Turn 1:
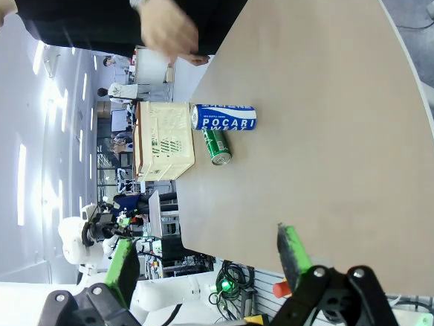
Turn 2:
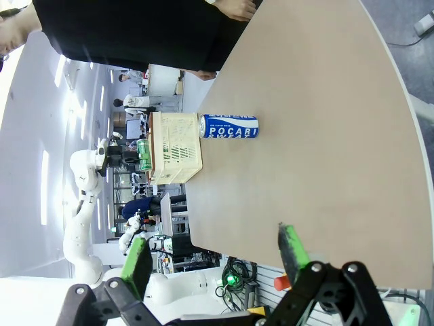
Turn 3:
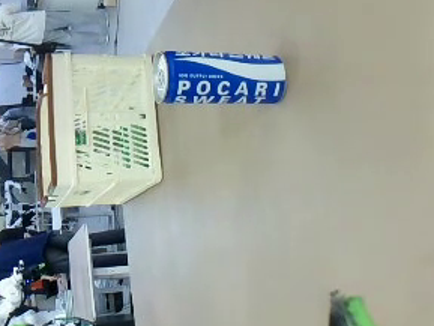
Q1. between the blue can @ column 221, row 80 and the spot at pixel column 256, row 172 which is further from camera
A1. the spot at pixel column 256, row 172

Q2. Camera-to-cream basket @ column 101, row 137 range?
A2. 0.94 metres

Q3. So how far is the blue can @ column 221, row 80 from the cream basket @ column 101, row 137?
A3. 0.48 metres

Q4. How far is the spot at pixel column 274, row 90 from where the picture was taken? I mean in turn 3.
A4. 0.56 metres

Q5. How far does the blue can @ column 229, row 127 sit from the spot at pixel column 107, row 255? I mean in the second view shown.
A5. 6.20 metres

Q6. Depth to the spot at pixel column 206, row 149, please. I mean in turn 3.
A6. 0.79 metres

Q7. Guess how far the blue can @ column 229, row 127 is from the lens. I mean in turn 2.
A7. 0.51 metres

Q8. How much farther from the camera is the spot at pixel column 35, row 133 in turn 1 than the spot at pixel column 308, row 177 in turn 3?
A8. 3.17 metres

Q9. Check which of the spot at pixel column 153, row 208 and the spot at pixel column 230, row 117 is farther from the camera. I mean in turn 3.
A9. the spot at pixel column 153, row 208

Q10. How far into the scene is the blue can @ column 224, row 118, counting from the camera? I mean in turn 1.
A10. 0.51 metres

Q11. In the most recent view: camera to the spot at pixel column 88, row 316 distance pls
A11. 3.39 metres

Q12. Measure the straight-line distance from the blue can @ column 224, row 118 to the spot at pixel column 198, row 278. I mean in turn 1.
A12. 0.77 metres

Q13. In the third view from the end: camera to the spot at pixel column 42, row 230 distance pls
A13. 3.63 metres

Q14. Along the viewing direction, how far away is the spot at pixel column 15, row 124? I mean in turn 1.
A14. 2.95 metres

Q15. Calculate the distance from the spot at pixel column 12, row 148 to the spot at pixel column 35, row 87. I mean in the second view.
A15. 1.13 metres

